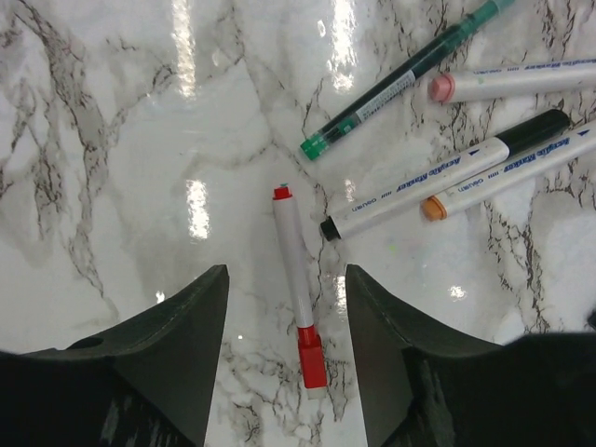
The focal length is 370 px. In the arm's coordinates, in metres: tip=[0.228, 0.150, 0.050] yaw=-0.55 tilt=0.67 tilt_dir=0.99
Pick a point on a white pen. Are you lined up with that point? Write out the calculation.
White pen: at (293, 244)
Spot straight below the gripper: (286, 250)
Offset right in the image ≈ 0.004 m
Offset up in the image ≈ 0.003 m
Image right, in the arm's axes = (cos(yaw), sin(yaw)) = (cos(-0.55), sin(-0.55)) = (0.853, -0.523)
Image up, in the arm's axes = (-sin(yaw), cos(yaw)) = (0.523, 0.853)
Move = offset right * image right + offset up * image up = 0.004 * (0.853, -0.523) + 0.003 * (0.523, 0.853) = (0.005, 0.000) m
New position = tip + move = (0.228, 0.150) + (0.005, 0.000) = (0.233, 0.150) m
Length of the move = sqrt(0.005^2 + 0.000^2) = 0.005 m
Lined up (within 0.02 m)? 0.005 < 0.02, so yes
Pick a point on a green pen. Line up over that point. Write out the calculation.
Green pen: at (400, 84)
Spot straight below the gripper: (286, 250)
Offset right in the image ≈ 0.053 m
Offset up in the image ≈ 0.077 m
Image right, in the arm's axes = (cos(yaw), sin(yaw)) = (cos(-0.55), sin(-0.55)) = (0.853, -0.523)
Image up, in the arm's axes = (-sin(yaw), cos(yaw)) = (0.523, 0.853)
Move = offset right * image right + offset up * image up = 0.053 * (0.853, -0.523) + 0.077 * (0.523, 0.853) = (0.085, 0.038) m
New position = tip + move = (0.228, 0.150) + (0.085, 0.038) = (0.313, 0.188) m
Length of the move = sqrt(0.085^2 + 0.038^2) = 0.093 m
Lined up to begin with (within 0.02 m)? 0.093 >= 0.02, so no
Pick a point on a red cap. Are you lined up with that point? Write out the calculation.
Red cap: at (312, 358)
Spot straight below the gripper: (286, 250)
Offset right in the image ≈ 0.013 m
Offset up in the image ≈ -0.055 m
Image right, in the arm's axes = (cos(yaw), sin(yaw)) = (cos(-0.55), sin(-0.55)) = (0.853, -0.523)
Image up, in the arm's axes = (-sin(yaw), cos(yaw)) = (0.523, 0.853)
Move = offset right * image right + offset up * image up = 0.013 * (0.853, -0.523) + (-0.055) * (0.523, 0.853) = (-0.018, -0.054) m
New position = tip + move = (0.228, 0.150) + (-0.018, -0.054) = (0.210, 0.096) m
Length of the move = sqrt((-0.018)^2 + (-0.054)^2) = 0.057 m
Lined up (within 0.02 m)? 0.057 >= 0.02, so no
